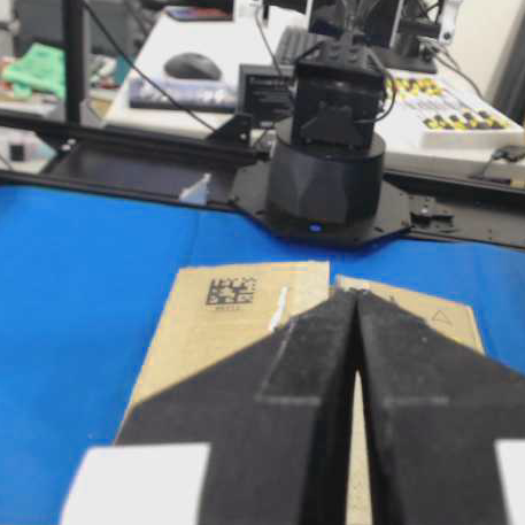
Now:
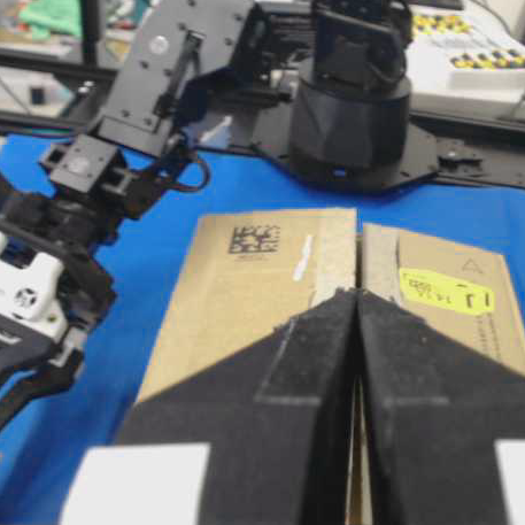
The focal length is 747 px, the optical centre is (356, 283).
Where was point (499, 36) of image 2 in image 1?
[470, 99]
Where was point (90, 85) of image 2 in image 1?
[72, 143]
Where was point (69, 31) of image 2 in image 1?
[51, 90]
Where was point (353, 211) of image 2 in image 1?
[327, 265]
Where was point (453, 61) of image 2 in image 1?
[425, 122]
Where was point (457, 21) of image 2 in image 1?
[430, 84]
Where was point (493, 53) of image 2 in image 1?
[464, 115]
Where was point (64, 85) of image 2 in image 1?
[46, 142]
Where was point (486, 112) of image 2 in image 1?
[458, 170]
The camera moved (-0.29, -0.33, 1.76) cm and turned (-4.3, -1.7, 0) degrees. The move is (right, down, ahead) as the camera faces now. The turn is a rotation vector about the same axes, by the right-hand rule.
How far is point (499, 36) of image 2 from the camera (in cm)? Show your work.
Same point in image 1: (470, 99)
Lens distortion: small
Corrected for the turn = (470, 99) rotated by (4.3, 1.7, 0) degrees = (496, 37)
Disparity in x = 496 - 499 = -3 px, too small to triangulate
Depth by eye ≈ 137.6 cm
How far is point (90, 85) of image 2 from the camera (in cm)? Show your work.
Same point in image 1: (72, 143)
Lens distortion: small
Corrected for the turn = (72, 143) rotated by (4.3, 1.7, 0) degrees = (93, 86)
Disparity in x = 93 - 90 = 3 px, too small to triangulate
Depth by eye ≈ 89.9 cm
